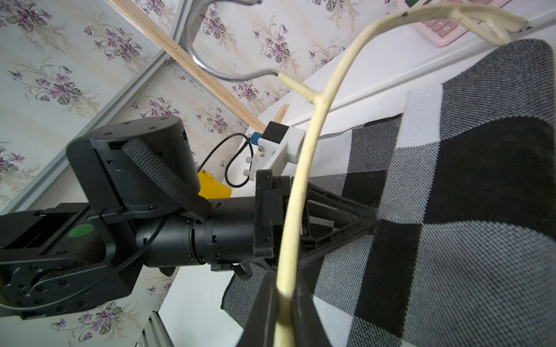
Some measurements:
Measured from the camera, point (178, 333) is 0.404 m away.
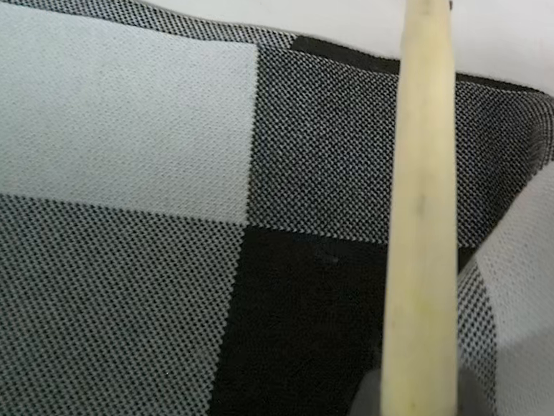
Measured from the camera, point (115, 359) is 0.201 m away.
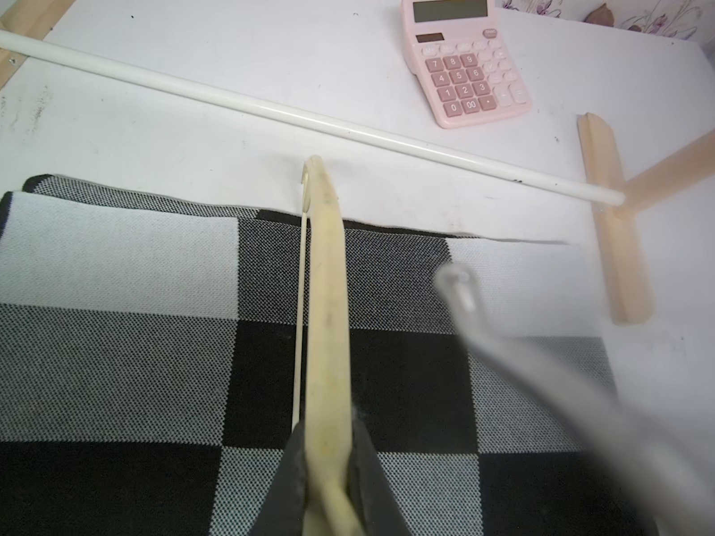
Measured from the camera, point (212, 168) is 0.252 m away.
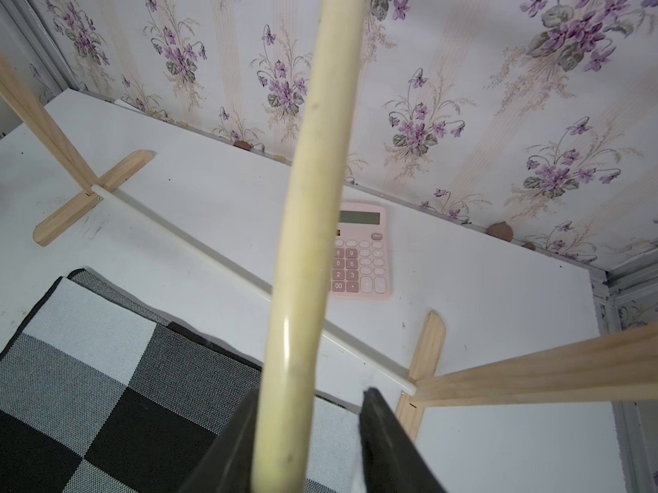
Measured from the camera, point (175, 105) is 0.570 m away.
